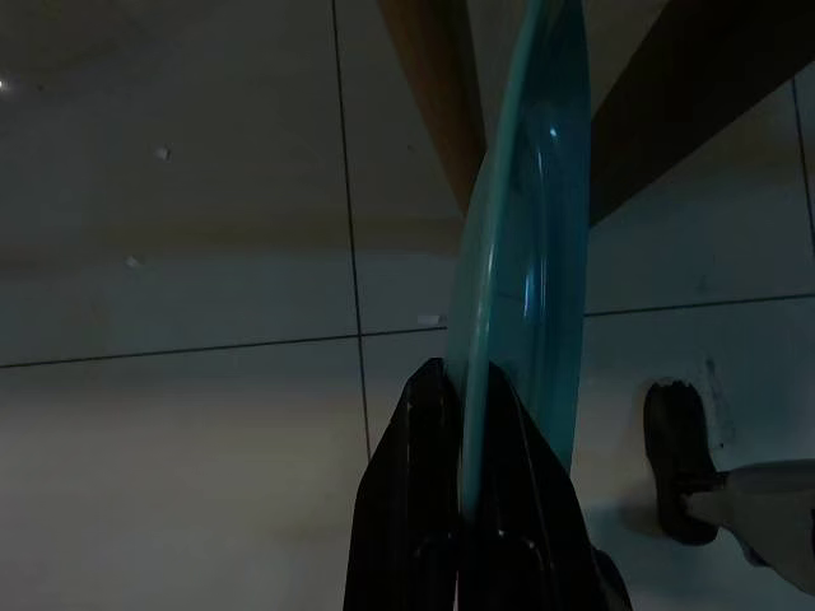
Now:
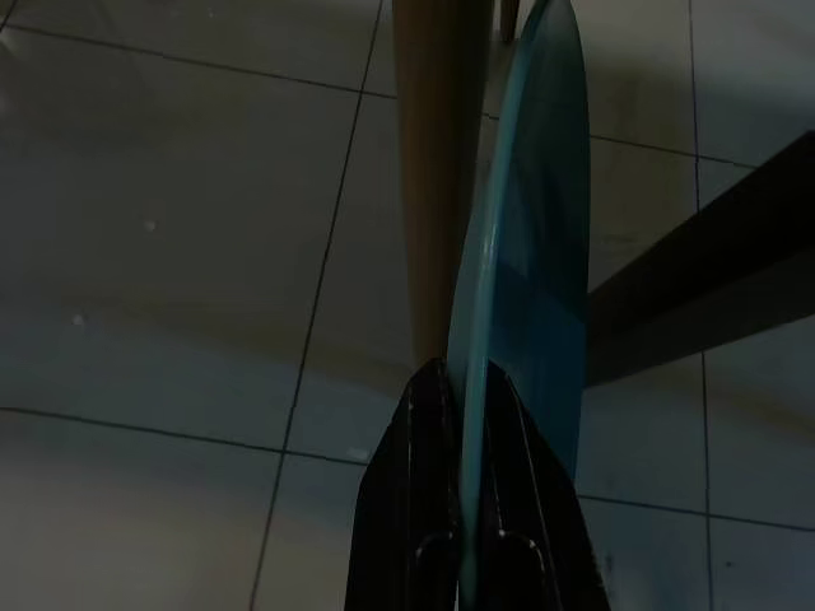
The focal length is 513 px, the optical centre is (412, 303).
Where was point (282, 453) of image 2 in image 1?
[358, 337]
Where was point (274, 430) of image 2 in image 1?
[345, 317]
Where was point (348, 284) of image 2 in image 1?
[375, 152]
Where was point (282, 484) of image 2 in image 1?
[367, 364]
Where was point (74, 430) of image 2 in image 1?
[169, 362]
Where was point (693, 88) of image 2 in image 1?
out of view
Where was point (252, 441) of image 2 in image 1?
[328, 332]
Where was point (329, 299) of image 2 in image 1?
[360, 174]
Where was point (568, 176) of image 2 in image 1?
moved
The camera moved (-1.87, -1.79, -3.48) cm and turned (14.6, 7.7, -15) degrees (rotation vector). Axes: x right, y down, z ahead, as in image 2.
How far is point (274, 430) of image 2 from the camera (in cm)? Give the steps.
Match in image 1: (345, 317)
Lens distortion: small
With the camera's turn undone = (345, 317) rotated by (-14.6, -7.7, 15) degrees = (251, 424)
Parallax in x = 251 − 274 = -23 px
Pixels from centre = 251 − 412 = -161 px
Depth = (focal length × move right − pixels from centre × move ahead) ÷ parallax = (513 × (-1.87) − (-161) × (-3.48)) ÷ (-23) = (-959.31 − 560.28) ÷ (-23) = -1519.59 ÷ (-23) = 66.1 cm
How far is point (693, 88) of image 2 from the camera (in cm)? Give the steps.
Match in image 1: out of view, so can't triangulate
Depth by eye ≈ 89.9 cm
